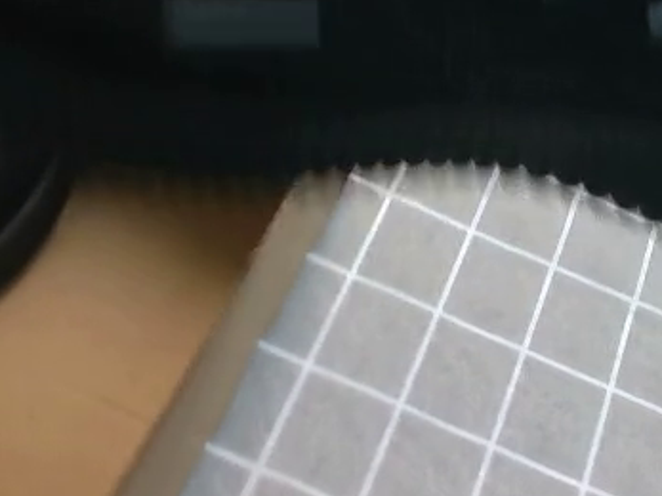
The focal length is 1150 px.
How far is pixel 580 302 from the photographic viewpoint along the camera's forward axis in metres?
0.495

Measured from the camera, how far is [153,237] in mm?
472

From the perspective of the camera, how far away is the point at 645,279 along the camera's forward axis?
50.9cm

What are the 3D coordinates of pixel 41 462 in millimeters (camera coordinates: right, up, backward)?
(-101, -75, -412)

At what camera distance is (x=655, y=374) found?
0.480 meters

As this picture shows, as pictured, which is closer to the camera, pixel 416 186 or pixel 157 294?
pixel 157 294

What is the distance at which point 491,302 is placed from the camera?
1.599 ft

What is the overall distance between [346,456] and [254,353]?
0.055 metres

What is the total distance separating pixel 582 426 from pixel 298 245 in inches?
5.43

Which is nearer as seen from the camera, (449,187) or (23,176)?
(23,176)

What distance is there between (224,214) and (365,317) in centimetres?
7.3

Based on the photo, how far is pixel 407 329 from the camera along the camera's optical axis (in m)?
0.473

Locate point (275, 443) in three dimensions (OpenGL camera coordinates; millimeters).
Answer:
(-21, -73, -433)

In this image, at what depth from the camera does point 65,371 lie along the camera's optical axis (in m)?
0.433

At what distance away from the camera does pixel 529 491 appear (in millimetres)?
438

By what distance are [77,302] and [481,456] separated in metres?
0.166

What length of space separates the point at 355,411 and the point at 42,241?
5.40 inches

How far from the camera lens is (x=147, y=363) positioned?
17.34 inches

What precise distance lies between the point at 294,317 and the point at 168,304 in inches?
1.96

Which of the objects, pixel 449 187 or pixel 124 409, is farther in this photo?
pixel 449 187

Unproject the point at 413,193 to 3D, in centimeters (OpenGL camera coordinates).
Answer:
(3.7, 2.4, -51.6)
